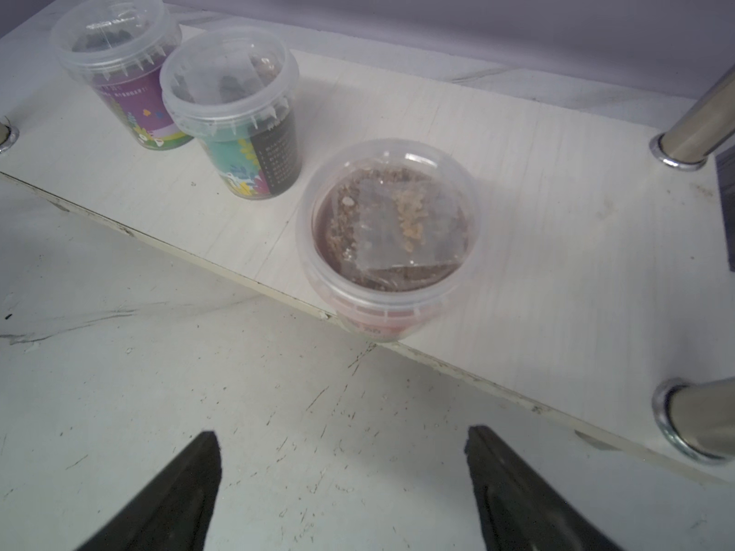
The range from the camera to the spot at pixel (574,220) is 7.6in.
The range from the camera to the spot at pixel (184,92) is 5.7in.
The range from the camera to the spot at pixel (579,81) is 13.9in.
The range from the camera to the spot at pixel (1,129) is 8.2in.
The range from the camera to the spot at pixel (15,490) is 6.9in.
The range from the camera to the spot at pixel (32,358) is 8.2in.
